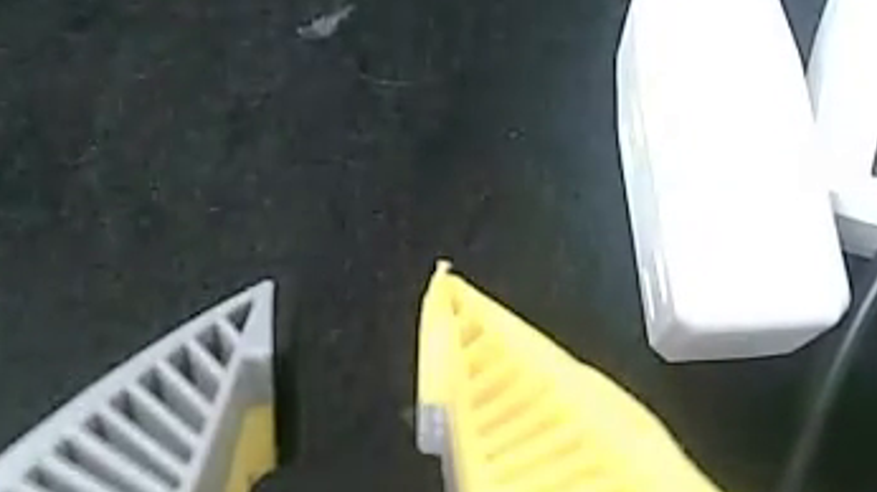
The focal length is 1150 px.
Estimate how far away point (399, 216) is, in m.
0.167
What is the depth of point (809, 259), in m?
0.135
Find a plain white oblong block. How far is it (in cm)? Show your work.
Position in the image: (741, 265)
Edge pixels: (622, 166), (815, 137)
Size in pixels = √((815 − 622)² + (166 − 137)²) = 195 px
True size ≈ 2.4 cm
Distance = focal length × true size ÷ size in pixels = 1150 × 2.4 ÷ 195 = 14.2 cm
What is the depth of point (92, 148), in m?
0.175
